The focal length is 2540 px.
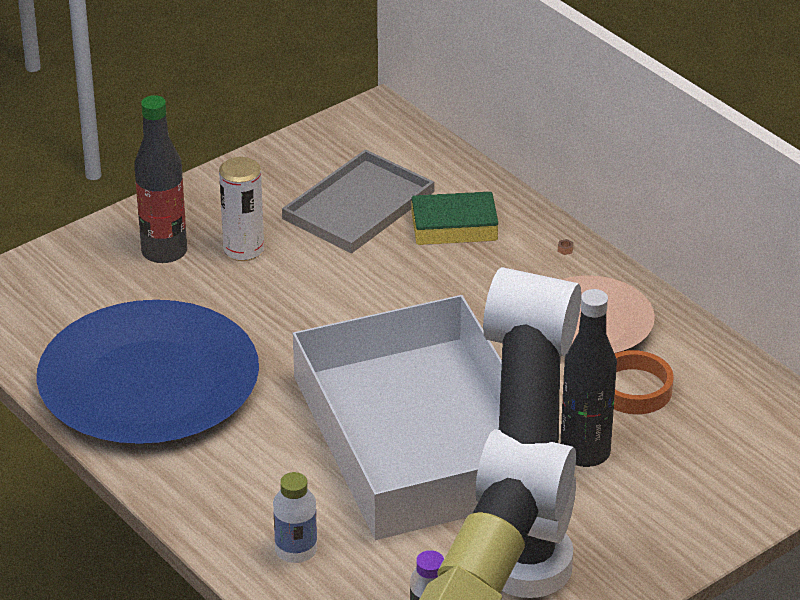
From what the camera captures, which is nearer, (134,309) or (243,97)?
(134,309)

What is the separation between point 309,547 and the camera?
9.344 ft

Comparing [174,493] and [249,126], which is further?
[249,126]

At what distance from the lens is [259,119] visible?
4709mm

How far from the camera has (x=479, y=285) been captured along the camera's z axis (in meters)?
3.246

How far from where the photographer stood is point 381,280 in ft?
10.677

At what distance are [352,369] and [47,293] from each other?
42.0cm

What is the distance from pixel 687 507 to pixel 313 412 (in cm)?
46.3

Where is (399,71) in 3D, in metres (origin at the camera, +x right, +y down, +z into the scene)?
(-0.001, -0.321, 3.559)

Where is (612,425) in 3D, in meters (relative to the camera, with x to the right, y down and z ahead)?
(0.249, 0.147, 2.971)

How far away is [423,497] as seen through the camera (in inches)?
112.90

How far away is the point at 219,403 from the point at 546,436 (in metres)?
0.645

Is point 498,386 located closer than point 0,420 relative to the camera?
Yes

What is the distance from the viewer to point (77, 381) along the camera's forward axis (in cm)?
308.9

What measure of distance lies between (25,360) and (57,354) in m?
0.047

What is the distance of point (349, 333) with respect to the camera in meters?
3.089

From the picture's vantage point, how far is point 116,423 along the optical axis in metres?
3.029
